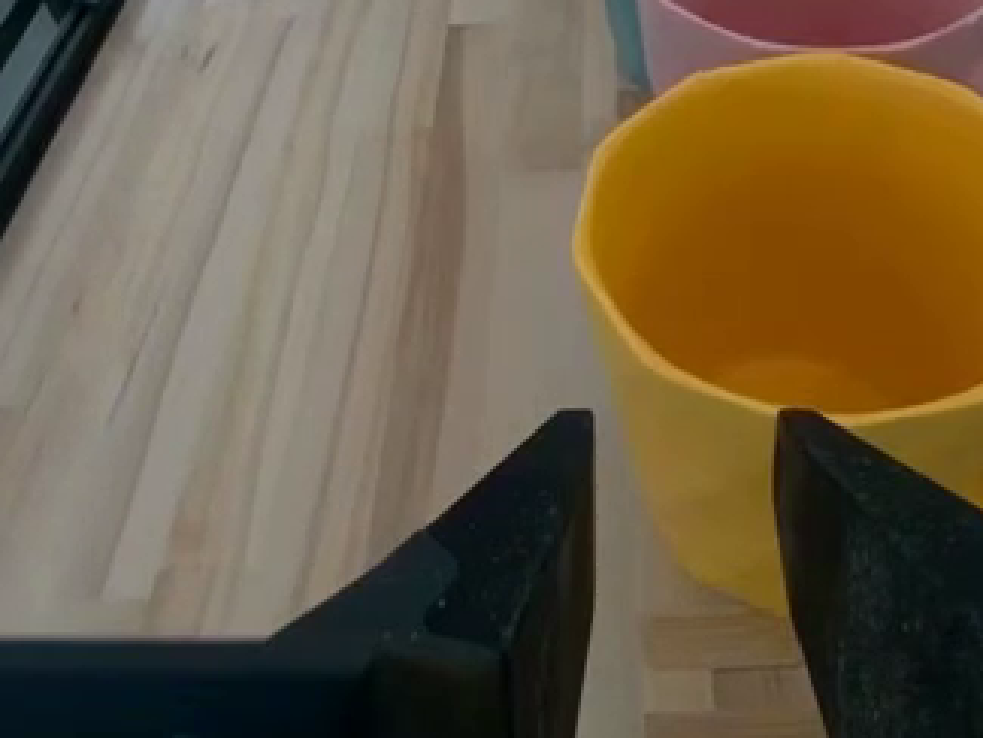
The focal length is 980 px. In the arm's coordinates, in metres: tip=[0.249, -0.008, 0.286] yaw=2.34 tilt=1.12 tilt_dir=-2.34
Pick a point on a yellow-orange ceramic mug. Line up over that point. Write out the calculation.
Yellow-orange ceramic mug: pixel (830, 252)
Going straight down, the gripper lands: below the picture
Offset right in the picture ≈ 0.035 m
Offset up in the picture ≈ 0.102 m
Picture right, in the arm's axes = (cos(yaw), sin(yaw)) = (cos(2.34), sin(2.34)) = (-0.696, 0.718)
Picture up, in the arm's axes = (-sin(yaw), cos(yaw)) = (-0.718, -0.696)
Move = offset right * picture right + offset up * picture up = 0.035 * (-0.696, 0.718) + 0.102 * (-0.718, -0.696) = (-0.098, -0.046) m
New position = tip + move = (0.249, -0.008) + (-0.098, -0.046) = (0.151, -0.054) m
Distance to move = sqrt((-0.098)^2 + (-0.046)^2) = 0.108 m
Lined up before moving (within 0.02 m)? 0.108 >= 0.02, so no
